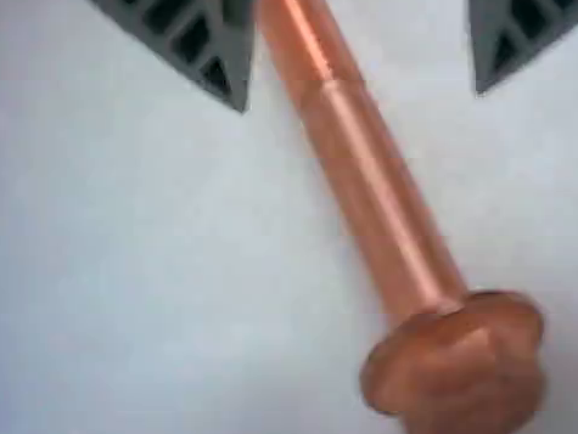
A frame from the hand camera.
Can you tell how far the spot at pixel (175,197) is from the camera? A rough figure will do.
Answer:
0.14 meters
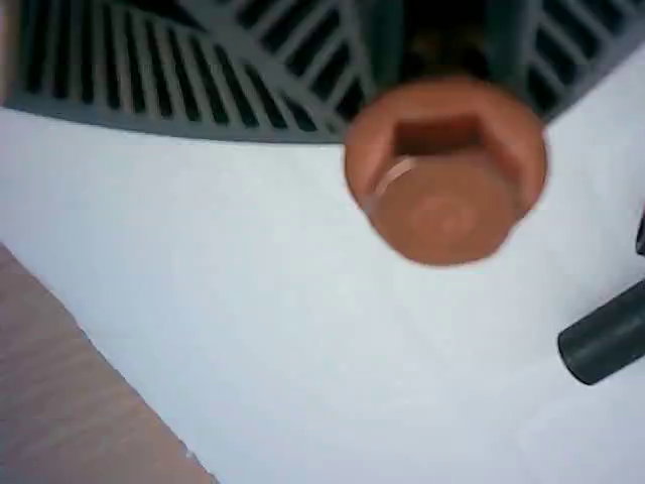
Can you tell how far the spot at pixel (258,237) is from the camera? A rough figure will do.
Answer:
0.20 meters
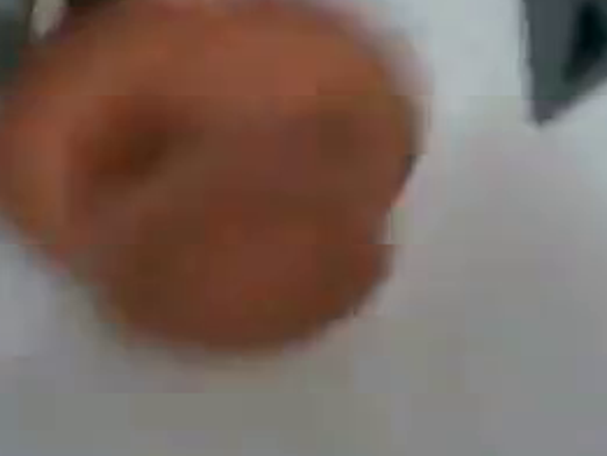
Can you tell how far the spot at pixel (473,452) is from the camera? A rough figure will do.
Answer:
0.13 meters
